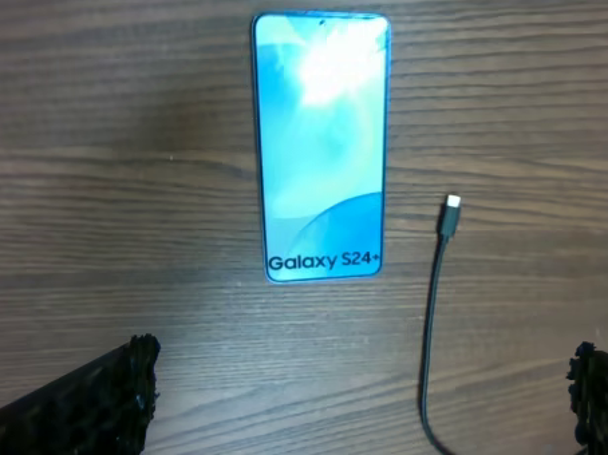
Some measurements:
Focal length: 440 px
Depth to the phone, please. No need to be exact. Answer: Somewhere near 9 inches.
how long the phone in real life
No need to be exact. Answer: 6 inches, roughly.
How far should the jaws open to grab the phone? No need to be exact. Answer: About 3 inches, judging by the image.
